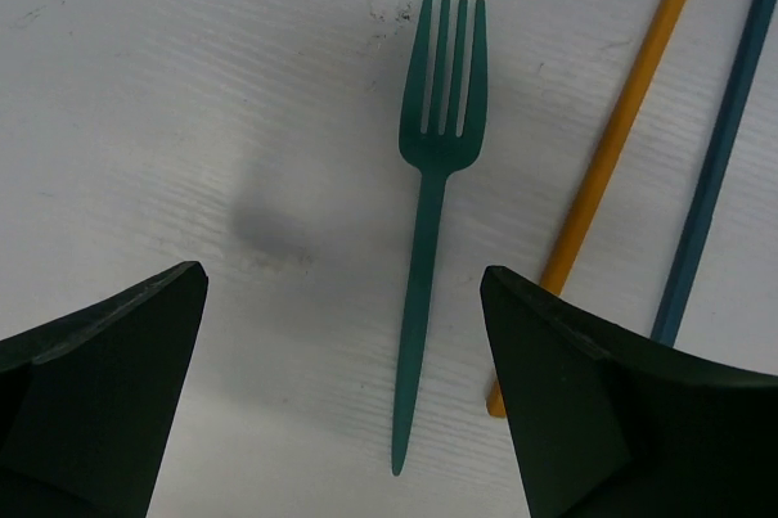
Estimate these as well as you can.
<question>Splitting the picture with one vertical line so the blue chopstick at (x=720, y=147) and the teal fork at (x=425, y=250) land on different sides, which side gets the teal fork at (x=425, y=250): left or right? Format: JSON</question>
<answer>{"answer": "left"}</answer>
<question>Would turning the camera to the left make the orange chopstick at (x=624, y=120) drift toward the edge of the frame? Format: JSON</question>
<answer>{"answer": "yes"}</answer>
<question>Which direction, left or right, in the image should the orange chopstick at (x=624, y=120) be carried to place it onto the teal fork at (x=425, y=250)? Format: JSON</question>
<answer>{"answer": "left"}</answer>
<question>If I flick the blue chopstick at (x=720, y=147) sideways toward whichever left-or-right border of the image is farthest, does it go left or right? Format: JSON</question>
<answer>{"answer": "left"}</answer>
<question>A scanner reads this picture one horizontal line at a time, beginning with the top line. Which of the teal fork at (x=425, y=250) or the blue chopstick at (x=720, y=147) does it reach first? Format: JSON</question>
<answer>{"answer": "the blue chopstick"}</answer>
